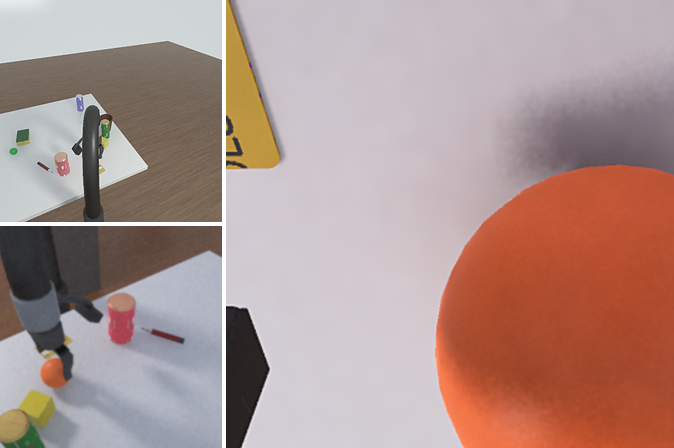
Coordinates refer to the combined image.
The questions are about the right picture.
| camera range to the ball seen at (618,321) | 102 mm. |
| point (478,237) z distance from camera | 126 mm. |
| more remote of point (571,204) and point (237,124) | Point (237,124). |
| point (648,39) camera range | 128 mm. |
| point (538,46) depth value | 132 mm. |
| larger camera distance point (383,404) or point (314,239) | Point (383,404). |
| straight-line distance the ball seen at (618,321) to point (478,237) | 33 mm. |
